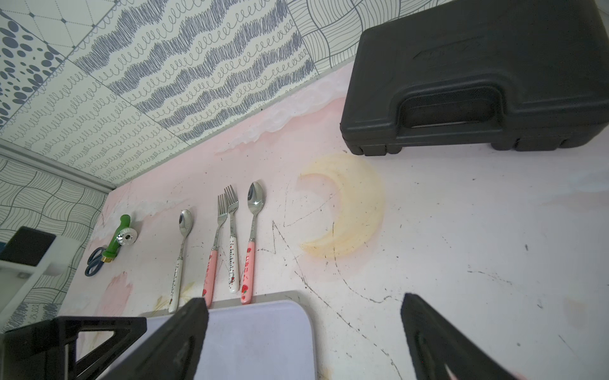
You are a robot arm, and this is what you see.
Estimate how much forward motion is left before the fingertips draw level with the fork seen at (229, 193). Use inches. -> 12.2
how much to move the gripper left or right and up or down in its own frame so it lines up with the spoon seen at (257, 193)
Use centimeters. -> left 8.0, down 8.6
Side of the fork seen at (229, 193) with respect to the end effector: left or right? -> left
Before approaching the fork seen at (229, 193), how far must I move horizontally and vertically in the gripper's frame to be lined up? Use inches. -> left 5.8, down 4.4
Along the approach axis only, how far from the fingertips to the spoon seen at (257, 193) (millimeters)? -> 263
